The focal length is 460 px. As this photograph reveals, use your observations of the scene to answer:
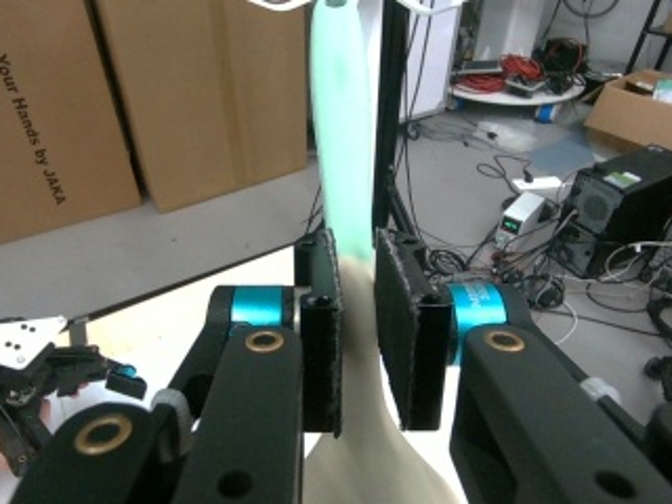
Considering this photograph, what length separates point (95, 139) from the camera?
1.676 m

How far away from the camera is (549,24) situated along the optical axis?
2858mm

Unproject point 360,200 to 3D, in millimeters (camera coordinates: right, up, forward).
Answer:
(6, 14, 126)

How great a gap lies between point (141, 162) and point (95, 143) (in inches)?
7.02

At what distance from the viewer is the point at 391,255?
95mm

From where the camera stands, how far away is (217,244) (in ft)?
5.666

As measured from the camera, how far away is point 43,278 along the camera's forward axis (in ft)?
5.108

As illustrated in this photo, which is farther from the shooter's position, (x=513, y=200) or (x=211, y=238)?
(x=513, y=200)

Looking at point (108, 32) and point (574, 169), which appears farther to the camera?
point (574, 169)

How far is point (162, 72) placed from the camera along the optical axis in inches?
62.30

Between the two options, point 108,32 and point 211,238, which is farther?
point 211,238

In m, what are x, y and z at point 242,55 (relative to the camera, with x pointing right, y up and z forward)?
(-0.358, 0.748, 1.713)

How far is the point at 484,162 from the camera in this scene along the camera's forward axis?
7.338 ft

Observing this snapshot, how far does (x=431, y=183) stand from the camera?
2087 mm

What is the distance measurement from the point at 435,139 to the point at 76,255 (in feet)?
5.881

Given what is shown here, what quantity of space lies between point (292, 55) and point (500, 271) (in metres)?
1.158

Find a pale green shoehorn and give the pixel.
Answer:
[341,135]

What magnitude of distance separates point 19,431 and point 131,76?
1472 millimetres
